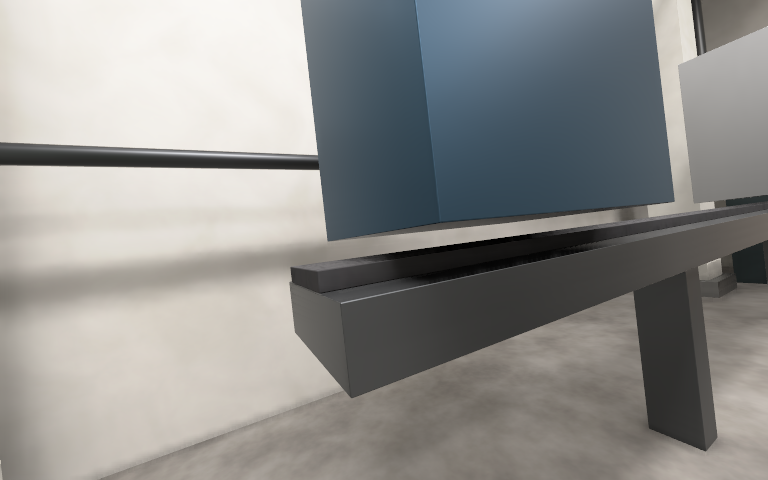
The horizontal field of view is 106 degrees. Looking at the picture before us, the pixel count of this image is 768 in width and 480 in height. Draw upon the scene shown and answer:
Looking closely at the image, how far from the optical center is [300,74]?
1.406 meters

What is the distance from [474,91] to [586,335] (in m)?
1.958

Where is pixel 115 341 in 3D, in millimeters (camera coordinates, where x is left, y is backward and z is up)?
(964, -1039, -364)

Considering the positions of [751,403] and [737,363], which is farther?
[737,363]

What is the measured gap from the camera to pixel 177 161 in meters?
0.926

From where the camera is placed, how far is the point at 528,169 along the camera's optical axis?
372 mm

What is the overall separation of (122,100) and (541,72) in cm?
141.1

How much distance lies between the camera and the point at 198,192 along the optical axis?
1183 mm

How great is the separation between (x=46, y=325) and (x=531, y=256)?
147.7 cm

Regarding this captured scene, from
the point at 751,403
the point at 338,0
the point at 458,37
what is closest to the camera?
the point at 458,37

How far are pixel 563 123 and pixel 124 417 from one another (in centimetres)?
156.6

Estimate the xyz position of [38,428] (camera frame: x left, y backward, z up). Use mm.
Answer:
(1123, -941, -613)

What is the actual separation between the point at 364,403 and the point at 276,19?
1.818 m

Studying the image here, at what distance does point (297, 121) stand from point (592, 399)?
1730 millimetres

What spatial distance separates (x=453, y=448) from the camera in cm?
95.6

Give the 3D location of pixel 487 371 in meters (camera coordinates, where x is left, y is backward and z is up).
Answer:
(-0.517, -1.447, -0.657)

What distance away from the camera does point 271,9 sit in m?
1.358

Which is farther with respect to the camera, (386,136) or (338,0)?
(338,0)

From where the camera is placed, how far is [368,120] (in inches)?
16.49

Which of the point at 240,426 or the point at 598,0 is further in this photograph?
the point at 240,426

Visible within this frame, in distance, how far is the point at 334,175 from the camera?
56.8 cm

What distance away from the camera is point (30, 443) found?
36.64 inches

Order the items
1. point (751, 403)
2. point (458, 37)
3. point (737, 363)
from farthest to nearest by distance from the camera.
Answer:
point (737, 363) → point (751, 403) → point (458, 37)
